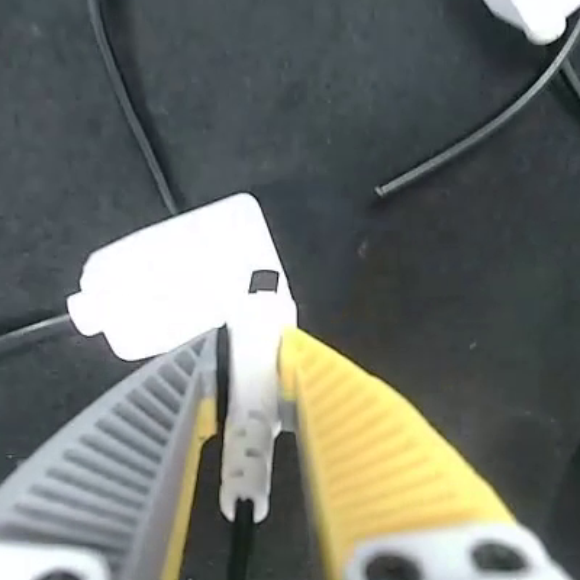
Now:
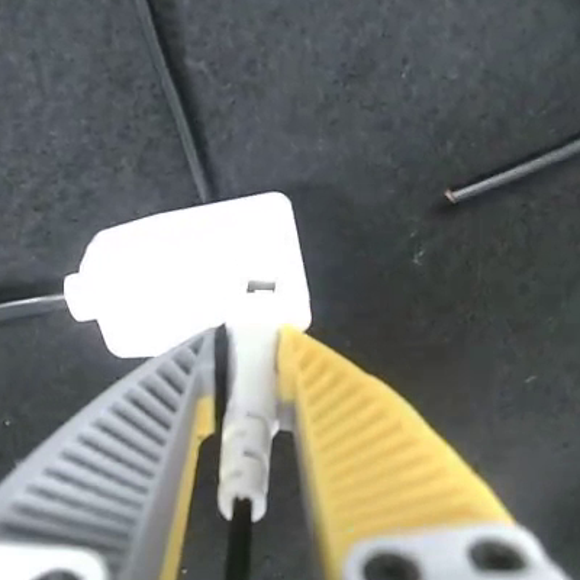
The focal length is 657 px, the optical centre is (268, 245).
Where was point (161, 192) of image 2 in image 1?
[134, 221]
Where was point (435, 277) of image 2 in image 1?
[379, 267]
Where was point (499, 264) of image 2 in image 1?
[429, 249]
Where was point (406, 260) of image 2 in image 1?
[352, 254]
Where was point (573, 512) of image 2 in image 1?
[528, 463]
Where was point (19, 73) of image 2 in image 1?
[3, 132]
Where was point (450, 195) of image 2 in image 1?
[379, 190]
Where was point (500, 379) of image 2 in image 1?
[447, 350]
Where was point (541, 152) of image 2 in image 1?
[448, 150]
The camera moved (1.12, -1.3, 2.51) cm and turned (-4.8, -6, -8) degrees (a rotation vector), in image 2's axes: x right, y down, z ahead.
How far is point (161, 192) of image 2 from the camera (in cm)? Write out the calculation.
Same point in image 1: (134, 221)
Lens distortion: small
With the camera's turn undone = (134, 221) rotated by (4.8, 6, 8) degrees = (212, 153)
Shift in x = 212 − 161 = 51 px
Pixels from centre = 212 − 268 = -56 px
Depth = (focal length × move right − pixels from centre × move ahead) / shift = (657 × 1.12 − (-56) × 2.51) / 51 = (735.84 − (-140.56)) / 51 = 876.4 / 51 = 17.2 cm
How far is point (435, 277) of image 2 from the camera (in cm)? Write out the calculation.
Same point in image 1: (379, 267)
Lens distortion: small
With the camera's turn undone = (379, 267) rotated by (4.8, 6, 8) degrees = (451, 232)
Shift in y = 232 − 277 = -45 px
Pixels from centre = 232 − 245 = -13 px
Depth = (focal length × move down − pixels from centre × move ahead) / shift = (657 × (-1.3) − (-13) × 2.51) / (-45) = (-854.1 − (-32.63)) / (-45) = -821.47 / (-45) = 18.3 cm
